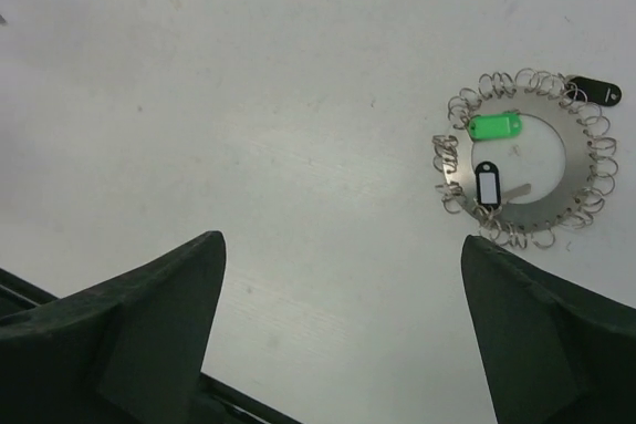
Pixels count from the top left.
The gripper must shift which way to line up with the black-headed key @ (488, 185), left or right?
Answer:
Right
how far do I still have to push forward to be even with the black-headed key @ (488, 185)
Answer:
18.6 centimeters
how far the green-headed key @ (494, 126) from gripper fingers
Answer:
30.8 centimeters
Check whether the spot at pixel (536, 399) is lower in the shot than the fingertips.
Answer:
Yes
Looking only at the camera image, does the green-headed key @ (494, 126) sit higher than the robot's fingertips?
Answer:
Yes
